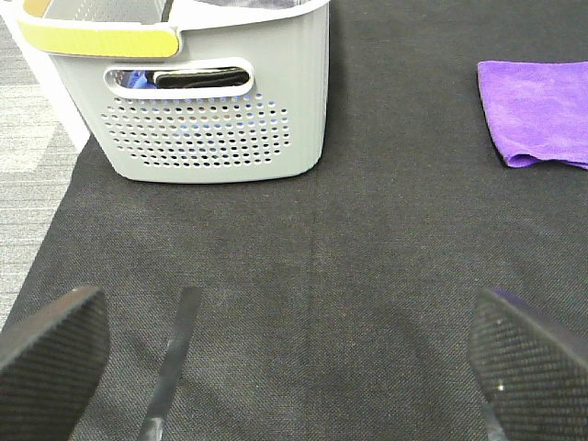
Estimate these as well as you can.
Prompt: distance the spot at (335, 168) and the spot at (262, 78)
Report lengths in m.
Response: Roughly 0.145 meters

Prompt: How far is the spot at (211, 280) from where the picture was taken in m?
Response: Roughly 0.397 meters

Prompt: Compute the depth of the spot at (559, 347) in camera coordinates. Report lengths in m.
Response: Roughly 0.082 meters

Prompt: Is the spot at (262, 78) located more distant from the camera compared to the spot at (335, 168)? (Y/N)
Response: N

